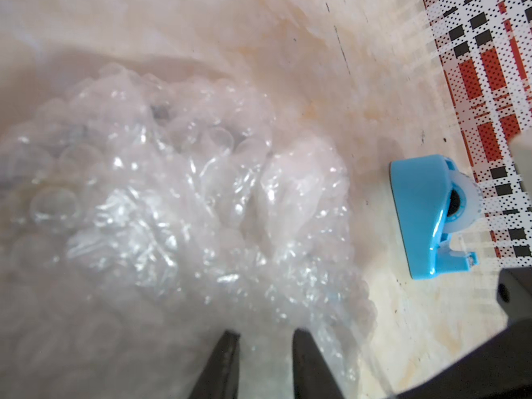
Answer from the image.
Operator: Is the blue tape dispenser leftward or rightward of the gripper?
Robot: right
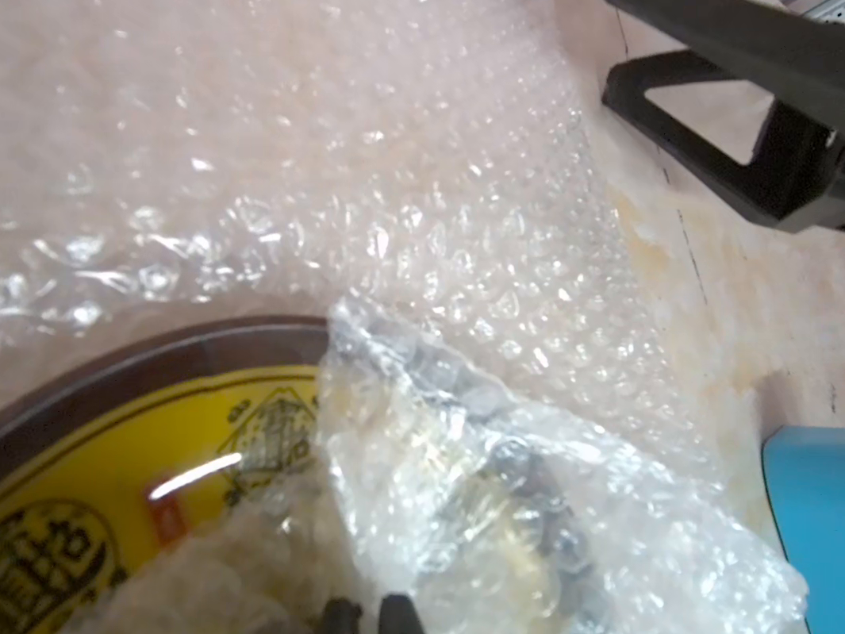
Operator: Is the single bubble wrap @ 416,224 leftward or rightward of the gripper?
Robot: right
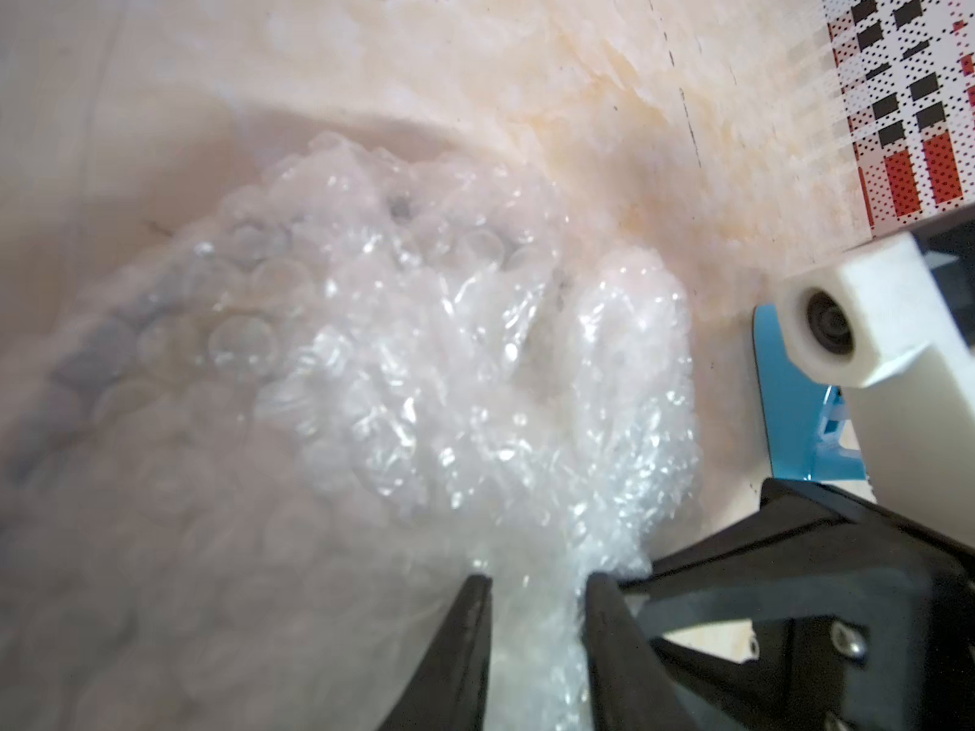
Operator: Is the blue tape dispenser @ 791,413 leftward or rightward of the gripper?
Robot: right
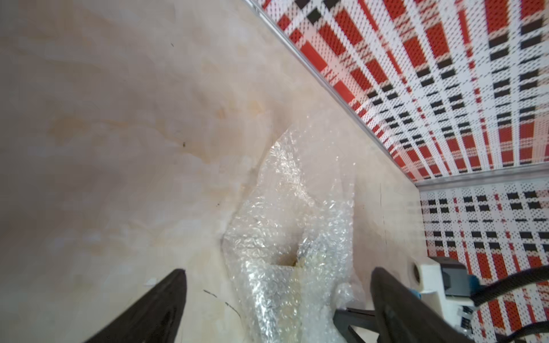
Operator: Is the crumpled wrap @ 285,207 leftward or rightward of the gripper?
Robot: right
